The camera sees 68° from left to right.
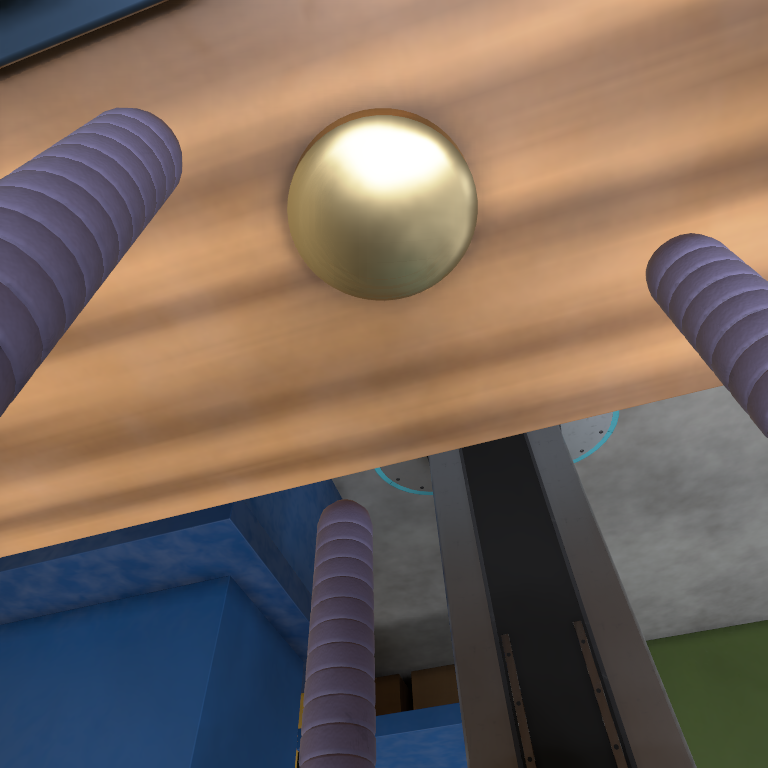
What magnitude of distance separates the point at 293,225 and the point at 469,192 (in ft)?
0.213

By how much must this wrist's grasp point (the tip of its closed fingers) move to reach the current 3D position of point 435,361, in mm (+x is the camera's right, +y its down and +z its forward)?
(21, 2, 122)

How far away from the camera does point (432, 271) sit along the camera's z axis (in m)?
0.218

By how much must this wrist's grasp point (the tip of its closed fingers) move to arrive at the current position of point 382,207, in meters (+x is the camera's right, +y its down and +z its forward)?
(-0.003, -0.050, 0.061)

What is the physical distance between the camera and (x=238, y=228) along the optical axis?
0.220 m

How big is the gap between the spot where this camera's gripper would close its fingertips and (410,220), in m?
0.080

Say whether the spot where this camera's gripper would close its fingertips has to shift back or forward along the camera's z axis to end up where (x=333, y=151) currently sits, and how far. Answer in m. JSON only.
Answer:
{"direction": "forward", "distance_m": 0.049}

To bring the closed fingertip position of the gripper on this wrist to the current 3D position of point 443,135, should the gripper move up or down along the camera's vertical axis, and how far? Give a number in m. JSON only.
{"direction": "up", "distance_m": 0.072}

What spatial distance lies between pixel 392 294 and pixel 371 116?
0.214ft

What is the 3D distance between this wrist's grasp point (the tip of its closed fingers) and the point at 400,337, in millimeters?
113

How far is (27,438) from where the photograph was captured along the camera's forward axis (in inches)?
11.21

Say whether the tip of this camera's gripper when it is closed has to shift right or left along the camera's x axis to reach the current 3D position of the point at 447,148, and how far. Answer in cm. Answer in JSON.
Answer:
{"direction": "right", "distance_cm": 1.9}

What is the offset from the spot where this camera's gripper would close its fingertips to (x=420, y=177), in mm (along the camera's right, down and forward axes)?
(10, -59, 55)

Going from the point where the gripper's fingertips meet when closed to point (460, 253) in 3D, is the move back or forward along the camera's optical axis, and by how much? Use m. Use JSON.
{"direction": "forward", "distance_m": 0.076}

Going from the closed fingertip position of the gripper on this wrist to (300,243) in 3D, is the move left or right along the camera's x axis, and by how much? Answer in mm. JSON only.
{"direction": "left", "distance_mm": 34}

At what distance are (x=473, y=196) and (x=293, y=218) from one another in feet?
0.215

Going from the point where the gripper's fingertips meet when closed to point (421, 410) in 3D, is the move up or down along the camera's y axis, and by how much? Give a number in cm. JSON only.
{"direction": "down", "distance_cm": 2.6}

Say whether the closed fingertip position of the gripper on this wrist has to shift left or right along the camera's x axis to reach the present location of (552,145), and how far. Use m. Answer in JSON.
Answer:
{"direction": "right", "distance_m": 0.058}

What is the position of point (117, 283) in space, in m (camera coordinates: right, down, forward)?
(-0.110, -0.041, 0.233)

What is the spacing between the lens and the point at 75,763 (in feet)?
2.689
